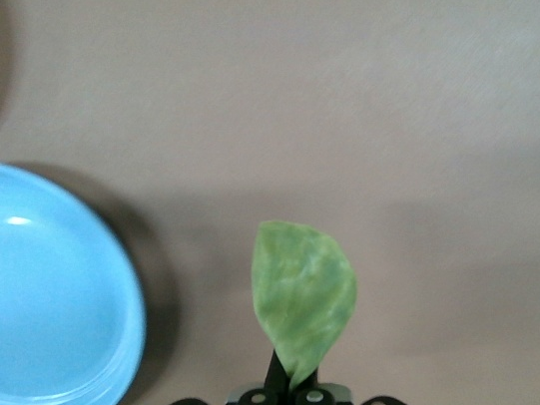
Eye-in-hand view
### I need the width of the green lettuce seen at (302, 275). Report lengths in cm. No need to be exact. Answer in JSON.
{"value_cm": 4}

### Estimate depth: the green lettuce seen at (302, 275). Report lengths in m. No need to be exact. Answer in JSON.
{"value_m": 0.14}

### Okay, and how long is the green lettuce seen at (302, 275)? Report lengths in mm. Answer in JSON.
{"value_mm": 55}

